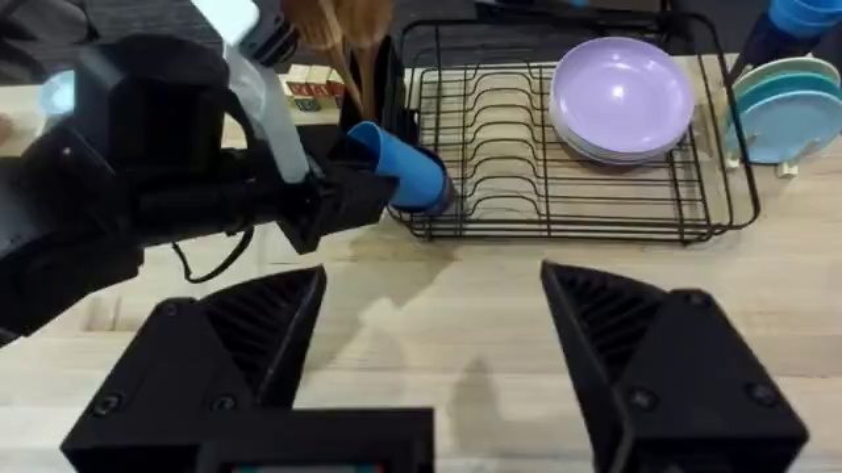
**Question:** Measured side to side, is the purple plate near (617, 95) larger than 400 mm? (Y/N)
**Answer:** N.

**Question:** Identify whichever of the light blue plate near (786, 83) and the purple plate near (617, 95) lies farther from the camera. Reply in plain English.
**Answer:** The purple plate is more distant.

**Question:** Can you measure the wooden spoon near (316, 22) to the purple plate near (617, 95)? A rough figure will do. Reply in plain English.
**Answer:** approx 386 mm

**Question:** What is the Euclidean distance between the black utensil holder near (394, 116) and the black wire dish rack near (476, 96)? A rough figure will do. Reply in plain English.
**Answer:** Around 170 mm.

